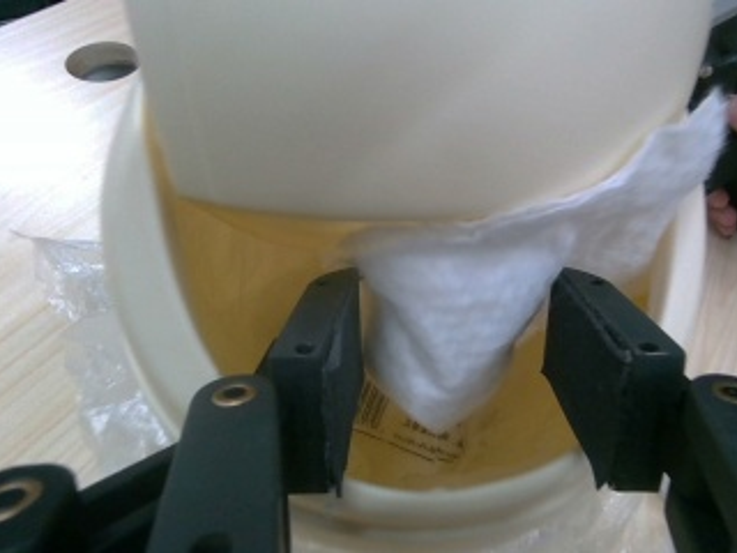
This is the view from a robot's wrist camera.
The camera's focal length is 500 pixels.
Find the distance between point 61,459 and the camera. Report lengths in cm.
22.0cm
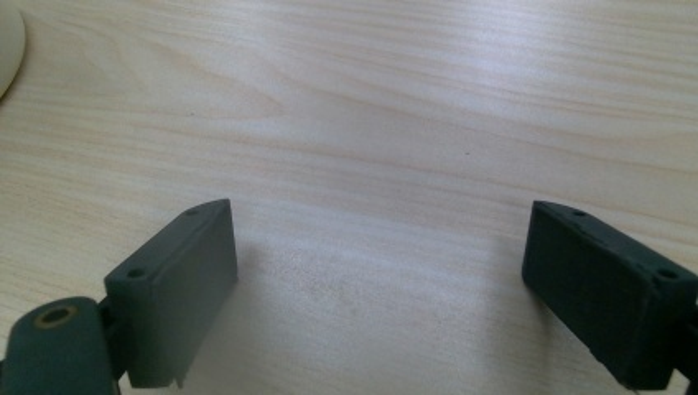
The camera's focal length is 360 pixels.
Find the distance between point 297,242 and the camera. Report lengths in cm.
10.1cm
